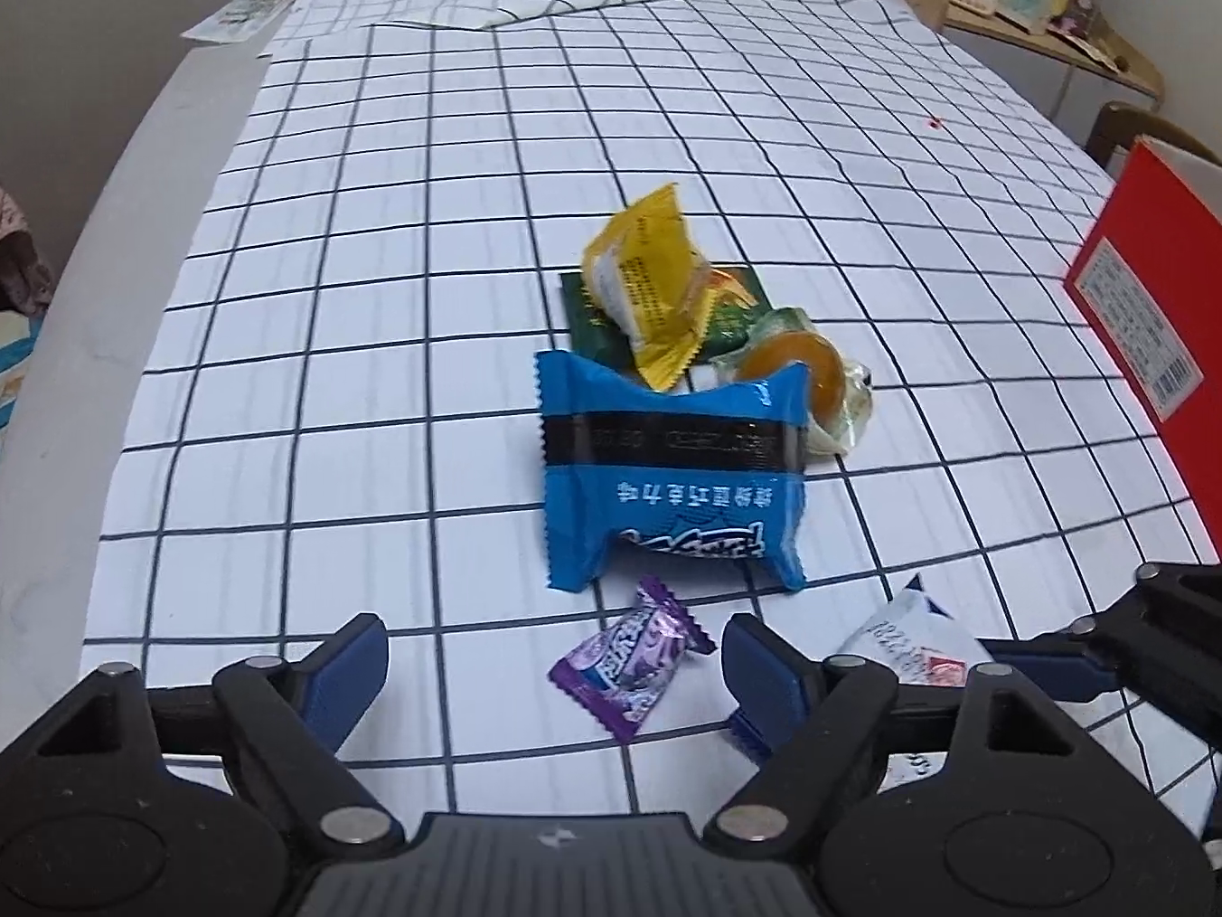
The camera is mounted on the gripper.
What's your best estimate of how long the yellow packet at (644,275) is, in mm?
57 mm

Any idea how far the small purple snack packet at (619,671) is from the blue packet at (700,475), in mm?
57 mm

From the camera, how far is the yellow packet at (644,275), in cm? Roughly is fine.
21 cm

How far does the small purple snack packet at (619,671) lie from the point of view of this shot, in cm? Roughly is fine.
18 cm

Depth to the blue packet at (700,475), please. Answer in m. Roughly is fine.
0.18 m

